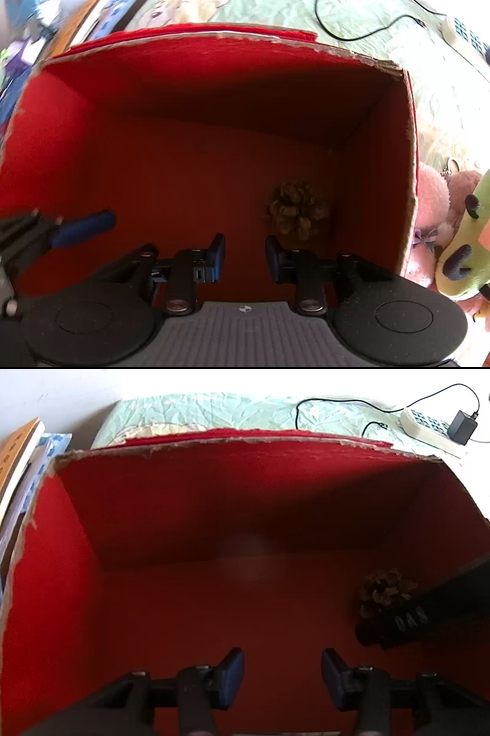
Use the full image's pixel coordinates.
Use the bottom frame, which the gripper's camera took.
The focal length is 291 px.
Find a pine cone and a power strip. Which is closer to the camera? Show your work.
Pine cone: at (385, 586), depth ≈ 24.9 cm
Power strip: at (426, 426), depth ≈ 48.5 cm
Comparison: 24.9 < 48.5
Answer: pine cone
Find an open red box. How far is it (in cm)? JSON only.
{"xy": [239, 500], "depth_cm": 20.7}
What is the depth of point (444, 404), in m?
0.544
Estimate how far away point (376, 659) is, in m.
0.248
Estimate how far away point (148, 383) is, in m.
0.394
